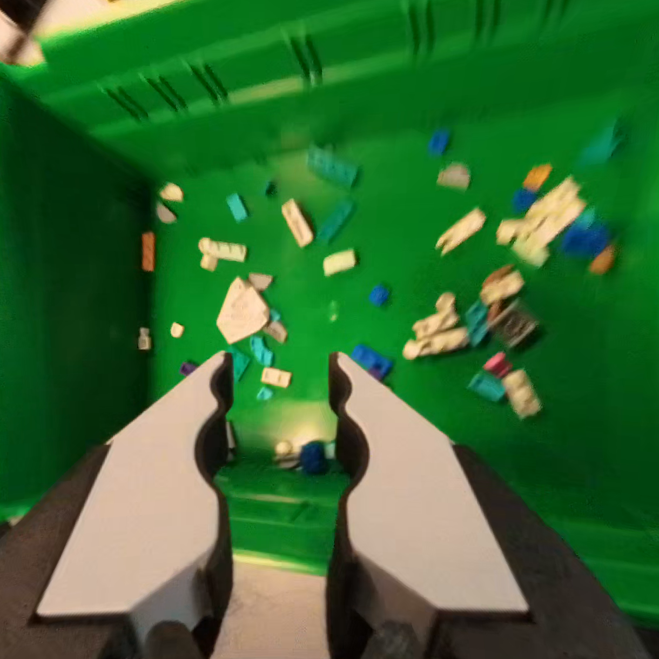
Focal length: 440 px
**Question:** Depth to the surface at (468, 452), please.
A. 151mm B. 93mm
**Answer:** B. 93mm

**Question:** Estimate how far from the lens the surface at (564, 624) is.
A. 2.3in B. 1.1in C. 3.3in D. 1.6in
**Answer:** A. 2.3in

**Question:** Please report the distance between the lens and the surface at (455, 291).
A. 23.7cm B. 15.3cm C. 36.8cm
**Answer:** A. 23.7cm

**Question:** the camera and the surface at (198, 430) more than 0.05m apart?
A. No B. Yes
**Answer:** B. Yes

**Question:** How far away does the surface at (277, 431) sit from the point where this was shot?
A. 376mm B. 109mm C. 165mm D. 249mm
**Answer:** D. 249mm

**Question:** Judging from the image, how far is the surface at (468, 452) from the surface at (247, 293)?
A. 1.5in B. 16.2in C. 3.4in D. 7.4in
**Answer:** D. 7.4in

